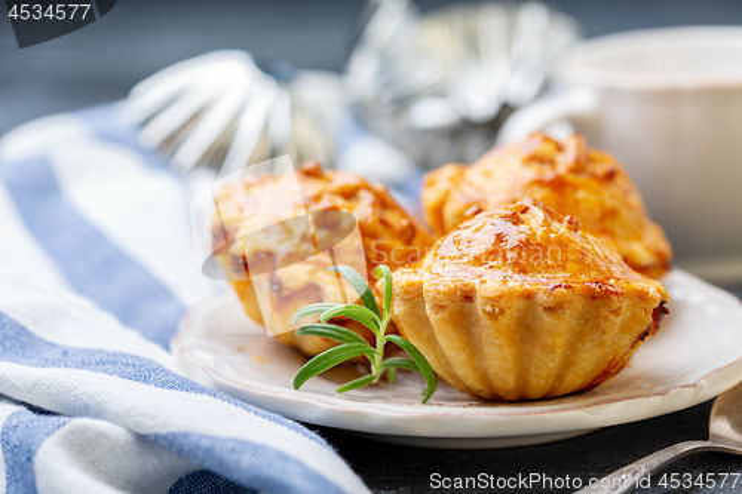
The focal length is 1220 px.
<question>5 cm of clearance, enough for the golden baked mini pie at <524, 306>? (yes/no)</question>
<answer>No</answer>
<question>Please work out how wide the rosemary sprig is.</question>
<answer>4.1 cm</answer>
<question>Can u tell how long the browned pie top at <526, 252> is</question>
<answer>7.1 cm</answer>
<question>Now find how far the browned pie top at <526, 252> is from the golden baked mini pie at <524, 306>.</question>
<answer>1.6 cm</answer>
